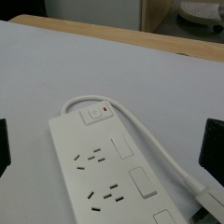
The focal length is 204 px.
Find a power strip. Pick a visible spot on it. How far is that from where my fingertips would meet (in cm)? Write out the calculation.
Where the fingertips would meet: pixel (101, 123), depth ≈ 11.2 cm
Power strip: pixel (112, 163), depth ≈ 20.8 cm
Forward = object depth - fingertip depth = 20.8 - 11.2 = 9.6 cm
Right of the fingertips ≈ 1.9 cm
Down from the fingertips ≈ 4.7 cm
Total distance = sqrt(forward^2 + right^2 + down^2) = sqrt(9.6^2 + 1.9^2 + 4.7^2) = 10.9 cm
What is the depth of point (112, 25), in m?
1.563
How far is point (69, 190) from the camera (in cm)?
19.6
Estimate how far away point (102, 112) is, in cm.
25.8
